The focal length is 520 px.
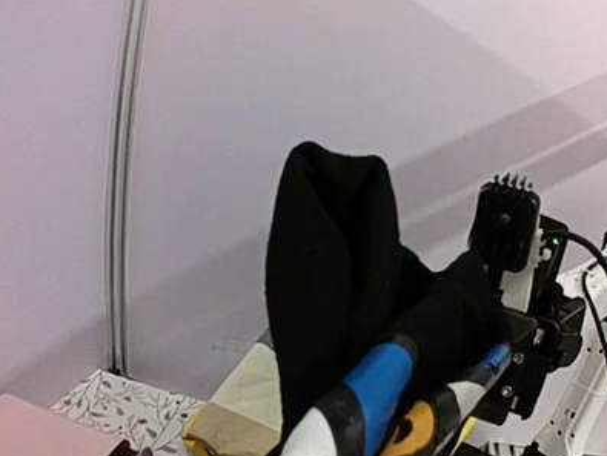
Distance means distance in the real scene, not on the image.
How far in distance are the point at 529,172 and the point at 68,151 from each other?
722 millimetres

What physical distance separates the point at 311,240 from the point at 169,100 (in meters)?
0.815

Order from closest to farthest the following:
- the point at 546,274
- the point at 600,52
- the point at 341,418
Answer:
the point at 341,418 → the point at 546,274 → the point at 600,52

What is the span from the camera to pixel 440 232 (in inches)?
31.82

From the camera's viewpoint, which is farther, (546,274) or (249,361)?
(249,361)

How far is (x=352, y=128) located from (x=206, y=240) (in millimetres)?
318

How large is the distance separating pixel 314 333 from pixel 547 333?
0.229 m

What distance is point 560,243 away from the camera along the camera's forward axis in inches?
13.82

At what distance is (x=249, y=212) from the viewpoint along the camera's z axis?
877mm

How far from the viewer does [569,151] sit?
28.84 inches

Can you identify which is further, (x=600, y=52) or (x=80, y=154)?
(x=80, y=154)

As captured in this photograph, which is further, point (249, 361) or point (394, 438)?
point (249, 361)

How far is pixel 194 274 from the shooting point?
92.5 centimetres

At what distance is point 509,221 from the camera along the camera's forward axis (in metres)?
0.281

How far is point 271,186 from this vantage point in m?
0.860

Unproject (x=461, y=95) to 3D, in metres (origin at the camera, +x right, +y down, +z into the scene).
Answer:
(0.239, -0.205, 0.760)

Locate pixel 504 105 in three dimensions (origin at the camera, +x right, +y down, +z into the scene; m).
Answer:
(0.304, -0.192, 0.747)

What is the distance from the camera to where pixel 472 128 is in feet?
2.512

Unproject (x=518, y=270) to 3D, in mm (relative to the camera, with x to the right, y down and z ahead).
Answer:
(127, 25, 291)

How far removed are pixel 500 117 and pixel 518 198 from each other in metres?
0.533

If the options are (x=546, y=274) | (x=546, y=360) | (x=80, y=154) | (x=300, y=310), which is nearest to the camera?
(x=300, y=310)

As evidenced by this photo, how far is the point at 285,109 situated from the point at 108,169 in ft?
1.099

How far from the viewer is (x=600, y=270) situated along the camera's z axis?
47.0cm
